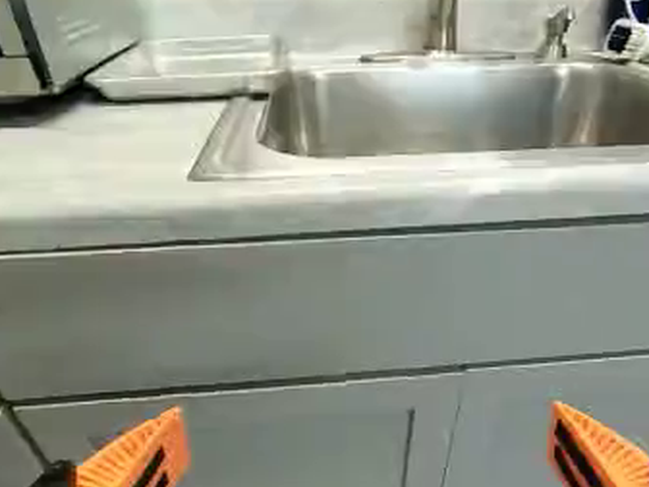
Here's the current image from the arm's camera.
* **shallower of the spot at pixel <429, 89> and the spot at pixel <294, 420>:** spot at pixel <294, 420>
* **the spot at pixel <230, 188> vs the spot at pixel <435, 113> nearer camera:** spot at pixel <230, 188>
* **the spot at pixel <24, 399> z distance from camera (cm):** 44.3
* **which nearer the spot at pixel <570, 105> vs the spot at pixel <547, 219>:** spot at pixel <547, 219>
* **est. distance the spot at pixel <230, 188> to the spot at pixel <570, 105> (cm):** 65.8
